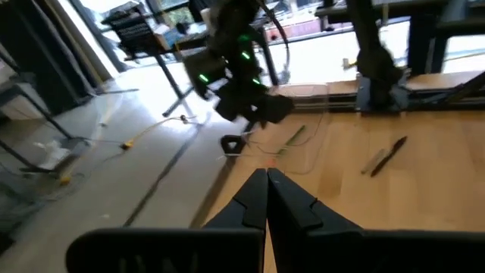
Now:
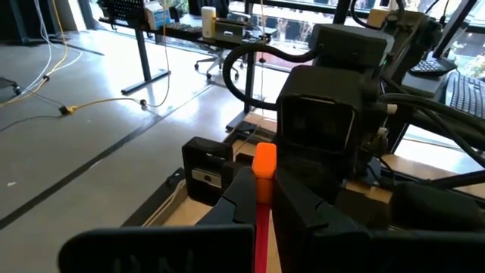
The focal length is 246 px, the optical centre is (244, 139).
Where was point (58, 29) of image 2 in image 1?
[98, 82]
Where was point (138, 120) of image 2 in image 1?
[184, 134]
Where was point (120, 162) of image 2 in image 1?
[181, 174]
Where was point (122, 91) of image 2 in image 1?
[163, 114]
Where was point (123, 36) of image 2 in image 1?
[148, 66]
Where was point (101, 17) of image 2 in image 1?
[125, 57]
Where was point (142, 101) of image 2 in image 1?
[181, 117]
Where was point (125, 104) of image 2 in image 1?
[169, 124]
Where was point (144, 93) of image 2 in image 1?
[181, 109]
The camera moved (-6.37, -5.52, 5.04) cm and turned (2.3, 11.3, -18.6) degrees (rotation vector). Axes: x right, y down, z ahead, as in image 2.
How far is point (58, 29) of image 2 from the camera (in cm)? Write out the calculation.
Match in image 1: (98, 82)
Lens distortion: small
With the camera's turn undone = (98, 82) rotated by (-2.3, -11.3, 18.6) degrees = (56, 27)
Disparity in x = 56 - 58 = -2 px, too small to triangulate
Estimated depth ≈ 418.2 cm
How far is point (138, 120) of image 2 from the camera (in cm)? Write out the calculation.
Match in image 1: (184, 134)
Lens distortion: small
With the camera's turn undone = (184, 134) rotated by (-2.3, -11.3, 18.6) degrees = (134, 115)
Disparity in y = 115 - 120 = -5 px, too small to triangulate
Estimated depth ≈ 241.2 cm
